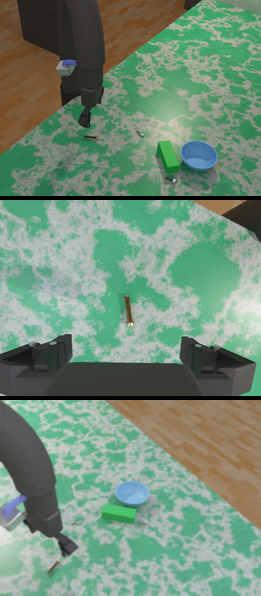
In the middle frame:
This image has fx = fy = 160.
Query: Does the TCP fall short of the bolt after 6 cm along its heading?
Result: Yes
